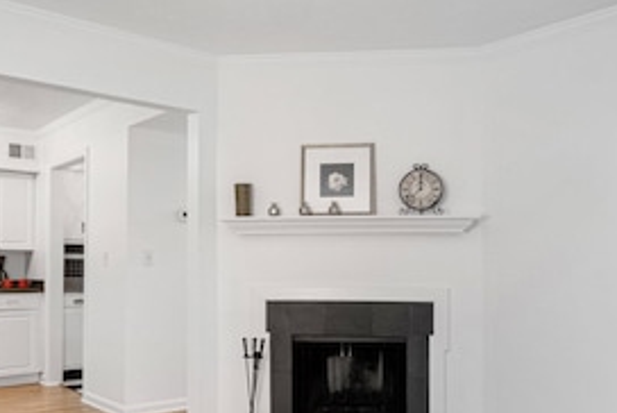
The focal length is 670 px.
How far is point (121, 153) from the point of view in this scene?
5355mm

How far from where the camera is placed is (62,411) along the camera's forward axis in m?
5.24

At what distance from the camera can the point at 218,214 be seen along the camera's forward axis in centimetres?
436

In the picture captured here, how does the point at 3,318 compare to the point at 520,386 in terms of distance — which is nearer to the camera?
the point at 520,386

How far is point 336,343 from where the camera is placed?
4.20 meters

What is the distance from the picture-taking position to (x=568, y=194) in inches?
143

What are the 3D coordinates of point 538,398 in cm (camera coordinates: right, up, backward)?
(130, -109, -366)

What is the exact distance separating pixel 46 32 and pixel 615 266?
3.22 meters

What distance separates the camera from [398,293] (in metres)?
4.05

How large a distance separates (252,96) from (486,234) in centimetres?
172

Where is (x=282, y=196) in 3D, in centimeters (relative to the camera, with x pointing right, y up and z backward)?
(-16, 5, -429)

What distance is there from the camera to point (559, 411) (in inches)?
140

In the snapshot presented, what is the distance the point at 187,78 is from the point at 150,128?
3.58 feet

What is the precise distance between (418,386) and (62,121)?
4170 millimetres

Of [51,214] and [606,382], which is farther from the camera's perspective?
[51,214]

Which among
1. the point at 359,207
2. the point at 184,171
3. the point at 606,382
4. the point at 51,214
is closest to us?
the point at 606,382

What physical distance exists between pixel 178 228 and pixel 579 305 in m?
3.19

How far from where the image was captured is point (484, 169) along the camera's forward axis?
4.05 meters

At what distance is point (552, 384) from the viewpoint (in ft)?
11.8

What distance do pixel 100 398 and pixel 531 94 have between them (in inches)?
158

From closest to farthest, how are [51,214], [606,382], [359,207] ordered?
[606,382]
[359,207]
[51,214]

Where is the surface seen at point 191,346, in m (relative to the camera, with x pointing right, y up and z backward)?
(-0.75, -0.91, -4.30)

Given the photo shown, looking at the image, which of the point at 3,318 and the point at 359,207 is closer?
the point at 359,207
